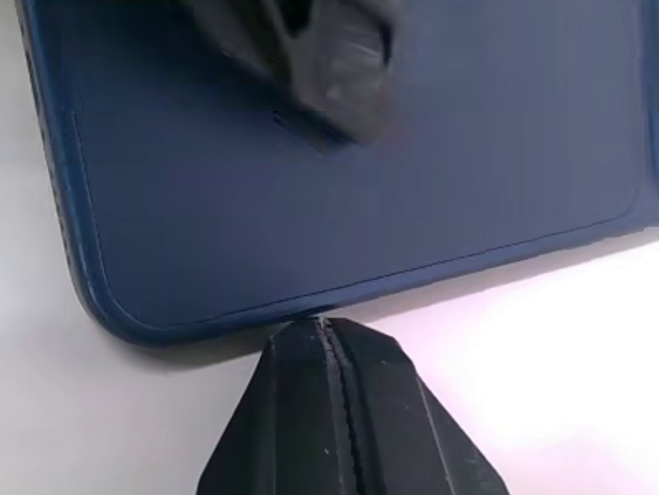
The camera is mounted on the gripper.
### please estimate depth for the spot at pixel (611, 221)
Maybe 12.7 cm.

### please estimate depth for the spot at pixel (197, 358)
Maybe 9.7 cm.

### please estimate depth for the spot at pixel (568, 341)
Maybe 13.1 cm.

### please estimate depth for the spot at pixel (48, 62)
Maybe 8.2 cm.

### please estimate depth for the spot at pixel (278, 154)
Maybe 9.5 cm.

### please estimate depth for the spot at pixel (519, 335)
Maybe 12.7 cm.

